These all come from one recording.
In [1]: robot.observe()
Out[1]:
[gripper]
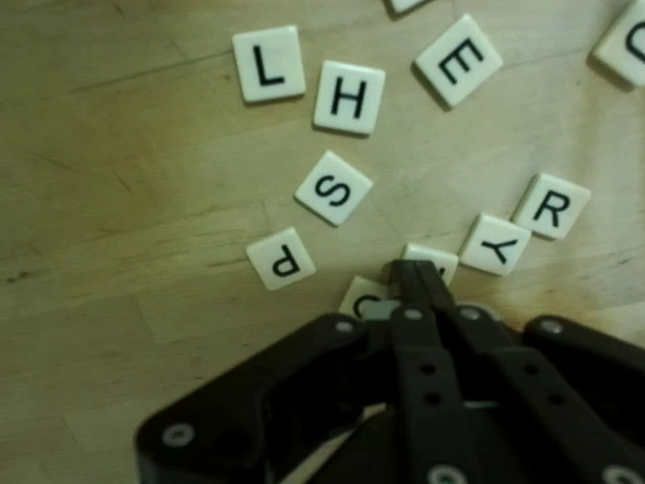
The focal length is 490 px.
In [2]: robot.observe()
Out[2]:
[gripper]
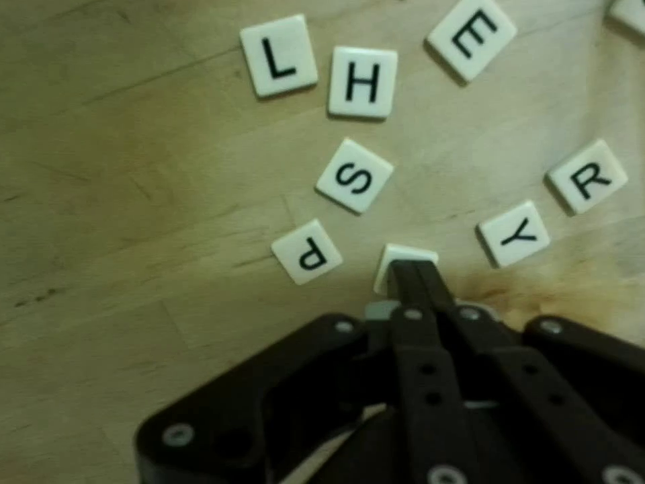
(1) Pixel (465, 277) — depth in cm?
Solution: about 17.6 cm
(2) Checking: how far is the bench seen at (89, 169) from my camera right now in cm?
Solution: about 15.7 cm
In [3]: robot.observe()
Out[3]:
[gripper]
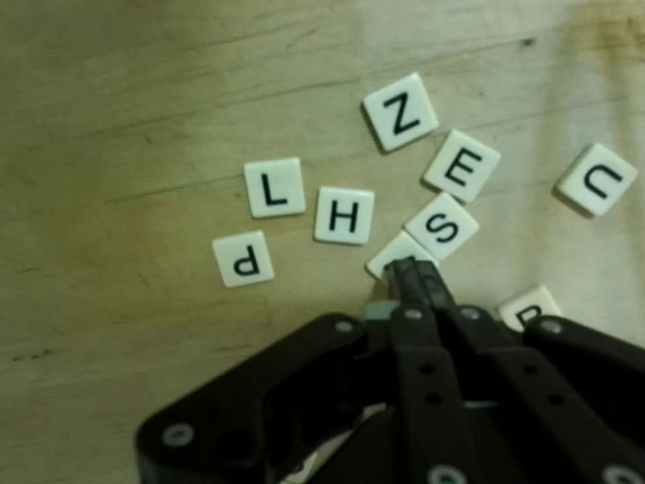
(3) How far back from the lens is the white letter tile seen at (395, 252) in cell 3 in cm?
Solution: about 17.3 cm
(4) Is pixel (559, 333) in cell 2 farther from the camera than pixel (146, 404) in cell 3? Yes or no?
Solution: no
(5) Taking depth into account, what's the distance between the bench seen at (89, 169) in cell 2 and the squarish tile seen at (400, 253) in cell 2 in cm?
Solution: about 10.6 cm
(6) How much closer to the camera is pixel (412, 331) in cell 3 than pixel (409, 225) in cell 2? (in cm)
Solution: 4.8 cm
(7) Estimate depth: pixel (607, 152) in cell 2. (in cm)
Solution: about 15.5 cm
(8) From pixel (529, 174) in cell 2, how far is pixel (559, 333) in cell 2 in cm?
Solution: about 6.3 cm
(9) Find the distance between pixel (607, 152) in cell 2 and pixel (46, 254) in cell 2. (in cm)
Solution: about 18.7 cm
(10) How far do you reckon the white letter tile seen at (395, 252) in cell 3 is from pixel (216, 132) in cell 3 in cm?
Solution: about 7.3 cm
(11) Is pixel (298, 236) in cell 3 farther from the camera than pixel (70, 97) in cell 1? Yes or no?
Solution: yes
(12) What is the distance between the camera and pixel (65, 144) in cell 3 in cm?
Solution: about 16.5 cm
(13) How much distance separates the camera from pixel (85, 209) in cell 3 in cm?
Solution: about 17.3 cm
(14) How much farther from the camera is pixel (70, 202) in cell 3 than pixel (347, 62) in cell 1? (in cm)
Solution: 2.7 cm
